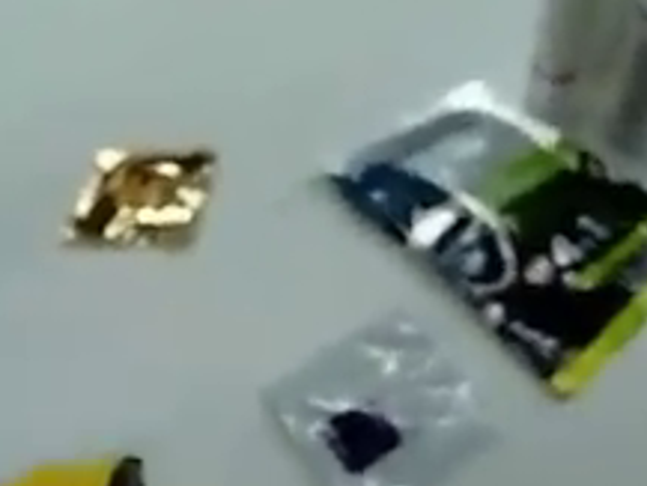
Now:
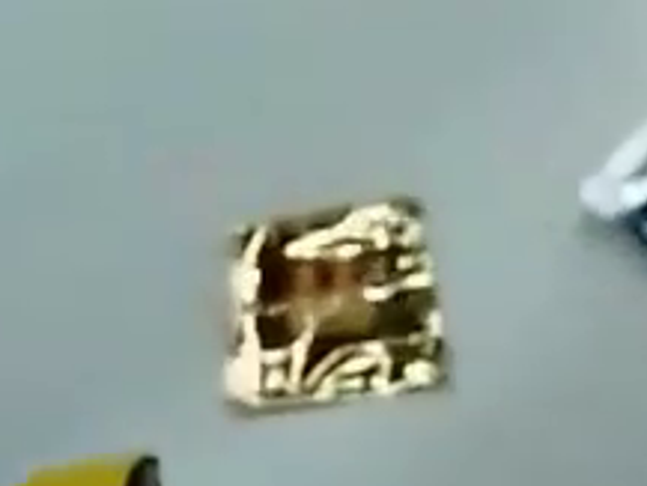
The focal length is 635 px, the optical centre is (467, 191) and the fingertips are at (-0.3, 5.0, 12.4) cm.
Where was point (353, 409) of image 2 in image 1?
[125, 254]
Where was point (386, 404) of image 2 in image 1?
[145, 254]
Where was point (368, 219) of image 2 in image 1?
[182, 157]
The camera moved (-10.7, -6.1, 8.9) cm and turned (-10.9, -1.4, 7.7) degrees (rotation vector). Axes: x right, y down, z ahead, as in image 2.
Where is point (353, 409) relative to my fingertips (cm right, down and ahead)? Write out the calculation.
Match in image 1: (125, 254)
Lens distortion: noticeable, but triangulation still works here
Without the rotation = (125, 254) rotated by (10.9, 1.4, -7.7) degrees = (150, 177)
Shift in y = 177 - 409 = -232 px
Pixels from centre = 177 - 191 = -14 px
Depth = (focal length × move down - pixels from centre × move ahead) / shift = (635 × (-6.1) - (-14) × 8.9) / (-232) = (-3873.5 - (-124.6)) / (-232) = -3748.9 / (-232) = 16.2 cm
Right of the camera ≈ -3.1 cm
Down from the camera ≈ 5.9 cm
From the fingertips = (right, down, depth) - fingertips = (-3.1, 5.9, 16.2) - (-0.3, 5.0, 12.4) = (-2.8, 0.9, 3.8) cm
Between the fingers? no
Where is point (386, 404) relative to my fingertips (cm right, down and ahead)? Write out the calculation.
Match in image 1: (145, 254)
Lens distortion: noticeable, but triangulation still works here
Without the rotation = (145, 254) rotated by (10.9, 1.4, -7.7) degrees = (169, 174)
Shift in y = 174 - 404 = -230 px
Pixels from centre = 174 - 191 = -17 px
Depth = (focal length × move down - pixels from centre × move ahead) / shift = (635 × (-6.1) - (-17) × 8.9) / (-230) = (-3873.5 - (-151.3)) / (-230) = -3722.2 / (-230) = 16.2 cm
Right of the camera ≈ -2.2 cm
Down from the camera ≈ 5.7 cm
From the fingertips = (right, down, depth) - fingertips = (-2.2, 5.7, 16.2) - (-0.3, 5.0, 12.4) = (-1.9, 0.7, 3.8) cm
Between the fingers? no
